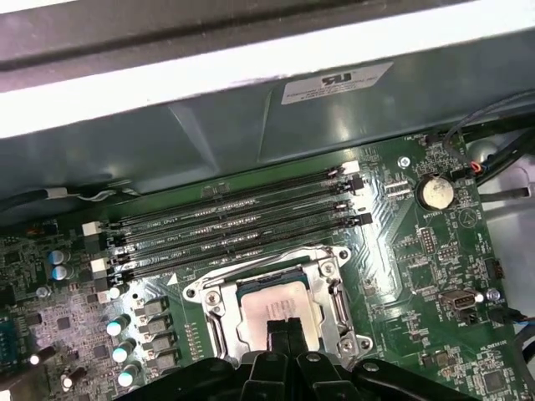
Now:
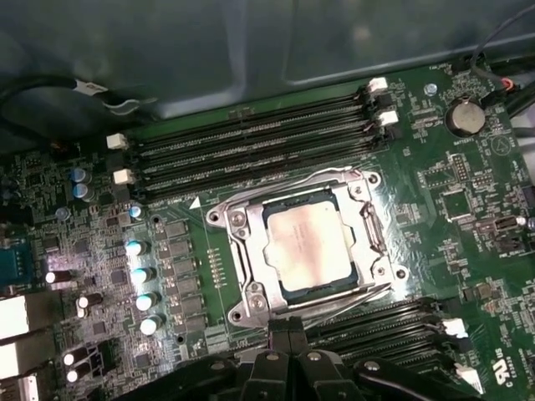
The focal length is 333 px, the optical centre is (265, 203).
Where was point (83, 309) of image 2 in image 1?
[67, 387]
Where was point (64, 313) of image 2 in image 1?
[50, 386]
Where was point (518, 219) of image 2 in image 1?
[476, 296]
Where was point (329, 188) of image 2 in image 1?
[301, 266]
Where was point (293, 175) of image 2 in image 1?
[267, 250]
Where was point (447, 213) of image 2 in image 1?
[412, 285]
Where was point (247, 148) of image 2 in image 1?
[221, 225]
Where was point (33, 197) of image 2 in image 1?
[13, 275]
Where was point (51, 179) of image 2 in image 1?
[30, 256]
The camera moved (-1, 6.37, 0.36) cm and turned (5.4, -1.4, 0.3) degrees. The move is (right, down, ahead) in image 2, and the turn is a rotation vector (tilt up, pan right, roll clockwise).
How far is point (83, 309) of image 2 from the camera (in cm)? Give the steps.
In image 1: (67, 387)
Lens distortion: small
With the camera's turn undone = (67, 387) rotated by (-5.4, 1.4, -0.3) degrees = (68, 428)
Parallax in y = 428 − 309 = 119 px
Pixels from centre = 428 − 203 = 225 px
Depth = (focal length × move down − pixels from centre × move ahead) ÷ parallax = (333 × 6.37 − 225 × 0.36) ÷ 119 = (2121.21 − 81) ÷ 119 = 2040.21 ÷ 119 = 17.1 cm
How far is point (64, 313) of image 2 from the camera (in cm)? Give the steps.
In image 1: (50, 386)
Lens distortion: small
With the camera's turn undone = (50, 386) rotated by (-5.4, 1.4, -0.3) degrees = (50, 427)
Parallax in y = 427 − 313 = 114 px
Pixels from centre = 427 − 203 = 224 px
Depth = (focal length × move down − pixels from centre × move ahead) ÷ parallax = (333 × 6.37 − 224 × 0.36) ÷ 114 = (2121.21 − 80.64) ÷ 114 = 2040.57 ÷ 114 = 17.9 cm
